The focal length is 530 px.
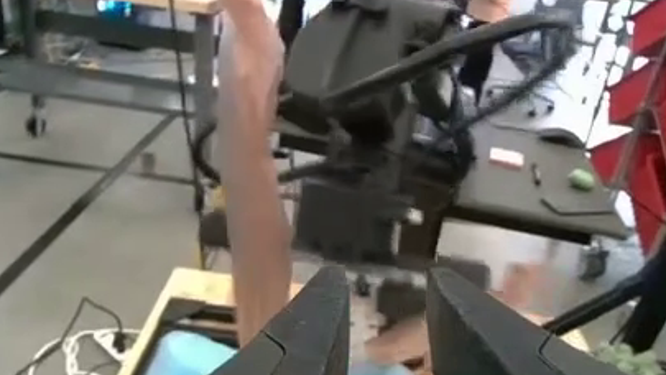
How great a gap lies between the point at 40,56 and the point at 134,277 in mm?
1818

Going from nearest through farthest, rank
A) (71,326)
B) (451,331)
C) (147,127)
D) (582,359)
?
(582,359), (451,331), (71,326), (147,127)

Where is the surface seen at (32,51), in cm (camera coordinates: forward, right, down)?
(321.7, -178.8, -80.6)

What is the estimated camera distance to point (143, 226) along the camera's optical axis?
101.59 inches

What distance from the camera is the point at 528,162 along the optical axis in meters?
1.284

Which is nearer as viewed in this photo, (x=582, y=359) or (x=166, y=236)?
(x=582, y=359)

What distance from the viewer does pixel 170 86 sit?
3.160 metres

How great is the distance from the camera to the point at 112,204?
2.718 meters

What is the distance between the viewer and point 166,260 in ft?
7.658

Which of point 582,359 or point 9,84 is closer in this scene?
point 582,359

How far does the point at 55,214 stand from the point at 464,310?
283.5cm

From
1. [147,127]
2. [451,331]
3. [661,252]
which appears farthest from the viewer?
[147,127]

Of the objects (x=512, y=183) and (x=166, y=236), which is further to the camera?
(x=166, y=236)

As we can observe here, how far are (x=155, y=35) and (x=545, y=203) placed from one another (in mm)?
2626

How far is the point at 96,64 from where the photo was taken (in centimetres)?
335.1

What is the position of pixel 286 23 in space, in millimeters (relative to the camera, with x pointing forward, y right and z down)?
(1093, -93, -332)

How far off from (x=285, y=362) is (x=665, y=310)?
2.779 feet

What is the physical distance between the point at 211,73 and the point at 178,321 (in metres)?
1.934

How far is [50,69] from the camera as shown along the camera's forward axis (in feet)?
10.625

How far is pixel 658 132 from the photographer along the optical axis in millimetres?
2168

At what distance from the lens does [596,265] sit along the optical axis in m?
2.450

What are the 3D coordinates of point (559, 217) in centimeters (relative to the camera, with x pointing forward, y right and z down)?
(104.7, 45.4, 6.1)

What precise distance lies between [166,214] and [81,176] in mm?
599
